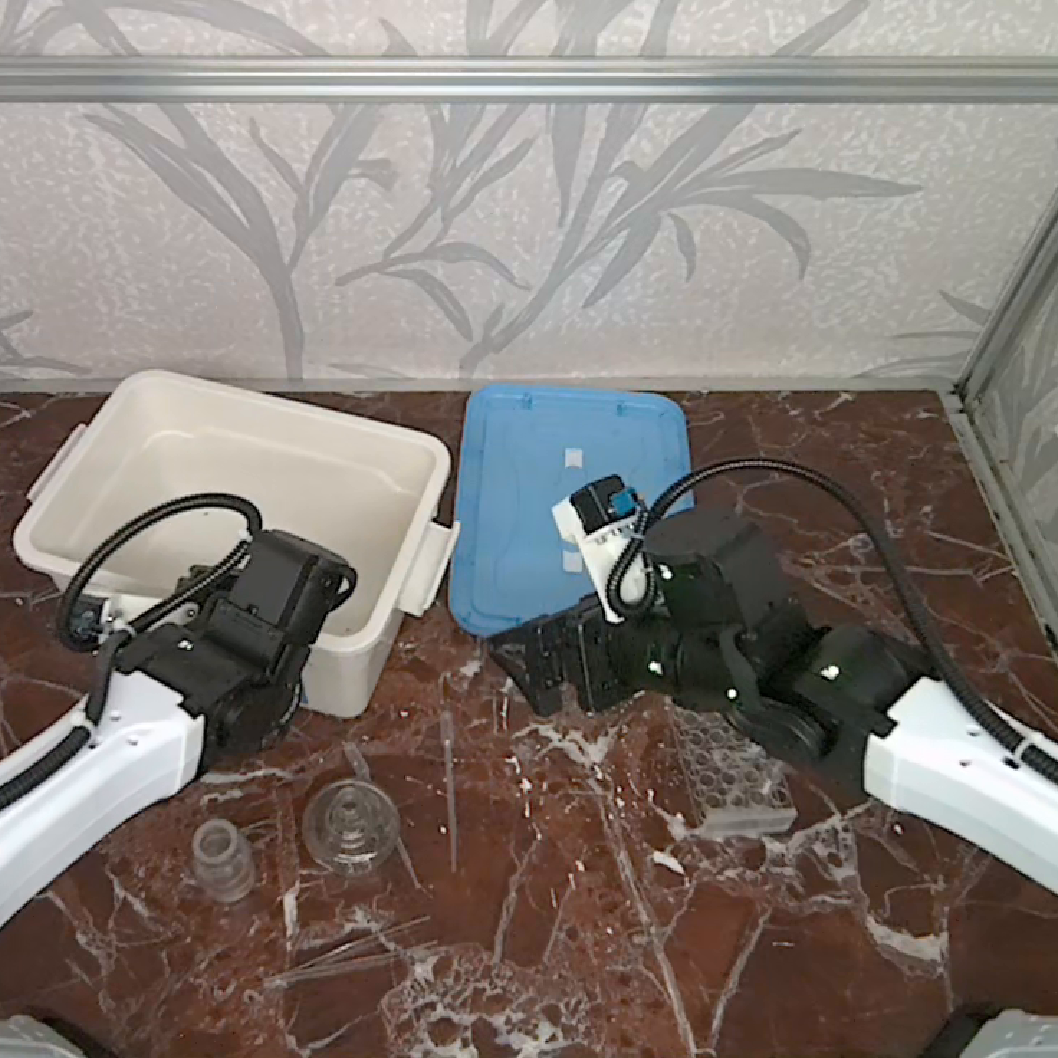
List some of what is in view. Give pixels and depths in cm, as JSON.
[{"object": "small clear glass beaker", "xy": [222, 858], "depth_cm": 81.2}, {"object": "clear glass alcohol lamp", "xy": [351, 825], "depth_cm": 84.7}]
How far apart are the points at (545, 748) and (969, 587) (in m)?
0.48
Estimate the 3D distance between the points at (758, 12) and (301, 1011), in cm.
92.8
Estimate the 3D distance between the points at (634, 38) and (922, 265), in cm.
43.9
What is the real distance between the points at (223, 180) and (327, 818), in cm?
63.0
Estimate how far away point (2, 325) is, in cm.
120.7
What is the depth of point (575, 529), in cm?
71.8
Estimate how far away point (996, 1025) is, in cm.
65.6
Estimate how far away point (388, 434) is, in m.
0.97
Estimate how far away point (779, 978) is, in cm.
83.1
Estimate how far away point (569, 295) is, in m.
1.19
